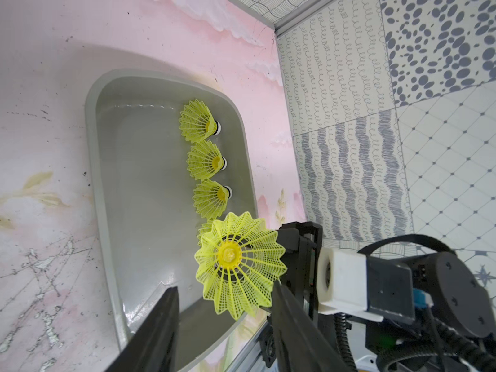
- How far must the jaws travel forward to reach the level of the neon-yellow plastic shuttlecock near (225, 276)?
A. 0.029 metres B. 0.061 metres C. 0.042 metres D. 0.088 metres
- C
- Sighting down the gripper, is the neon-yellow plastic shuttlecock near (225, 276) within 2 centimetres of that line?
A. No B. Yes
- A
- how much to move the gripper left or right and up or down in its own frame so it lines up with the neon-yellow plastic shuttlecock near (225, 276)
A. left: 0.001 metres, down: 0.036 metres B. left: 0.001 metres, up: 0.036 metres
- A
